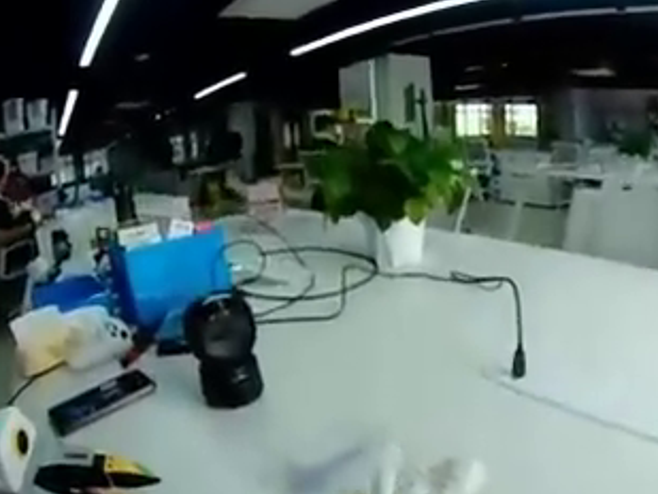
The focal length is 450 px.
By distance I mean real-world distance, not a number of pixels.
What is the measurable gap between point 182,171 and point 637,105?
5.71m

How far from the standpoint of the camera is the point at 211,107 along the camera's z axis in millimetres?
5730

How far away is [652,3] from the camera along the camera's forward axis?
321.9 cm

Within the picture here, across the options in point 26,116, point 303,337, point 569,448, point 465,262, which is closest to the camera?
point 569,448

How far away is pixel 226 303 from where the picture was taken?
526 millimetres

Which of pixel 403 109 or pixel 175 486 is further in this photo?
pixel 403 109

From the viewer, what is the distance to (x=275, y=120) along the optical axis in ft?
18.54

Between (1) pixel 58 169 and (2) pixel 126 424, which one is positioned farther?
(1) pixel 58 169

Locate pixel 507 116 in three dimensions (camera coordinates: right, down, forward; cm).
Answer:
(214.3, -165.4, 508.8)

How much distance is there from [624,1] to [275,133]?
173.76 inches

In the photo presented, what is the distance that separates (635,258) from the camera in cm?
91.1

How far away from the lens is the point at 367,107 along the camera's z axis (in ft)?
17.97

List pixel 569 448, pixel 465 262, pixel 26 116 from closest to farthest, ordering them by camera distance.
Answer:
1. pixel 569 448
2. pixel 465 262
3. pixel 26 116

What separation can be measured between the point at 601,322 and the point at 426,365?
30.7cm

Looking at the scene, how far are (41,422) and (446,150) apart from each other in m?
0.93

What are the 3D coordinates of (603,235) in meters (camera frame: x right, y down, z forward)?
(0.688, -0.041, 0.991)

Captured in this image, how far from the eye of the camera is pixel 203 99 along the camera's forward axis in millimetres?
5737

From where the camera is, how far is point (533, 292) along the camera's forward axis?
0.78 m

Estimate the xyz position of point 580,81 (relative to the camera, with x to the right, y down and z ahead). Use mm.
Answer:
(2914, -2061, 4553)

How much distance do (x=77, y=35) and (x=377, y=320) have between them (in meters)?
5.11

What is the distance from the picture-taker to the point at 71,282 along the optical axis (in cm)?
92.5

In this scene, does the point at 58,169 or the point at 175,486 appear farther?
the point at 58,169

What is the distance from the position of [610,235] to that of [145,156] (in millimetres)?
5674
